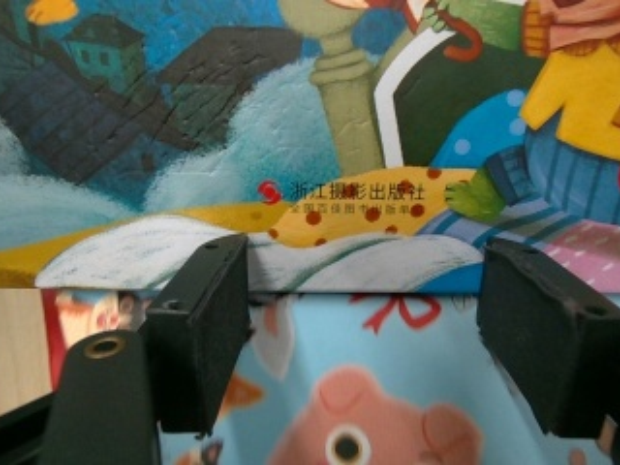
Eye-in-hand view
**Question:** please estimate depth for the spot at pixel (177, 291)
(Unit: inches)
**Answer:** 2.7

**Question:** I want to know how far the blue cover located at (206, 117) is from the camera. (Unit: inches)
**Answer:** 3.4

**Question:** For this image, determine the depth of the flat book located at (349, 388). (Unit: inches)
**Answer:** 3.9

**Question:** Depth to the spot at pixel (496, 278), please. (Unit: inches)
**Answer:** 3.2

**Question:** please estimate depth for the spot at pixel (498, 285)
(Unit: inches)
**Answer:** 3.2

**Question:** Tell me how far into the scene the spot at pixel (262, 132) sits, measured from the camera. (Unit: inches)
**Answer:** 3.4

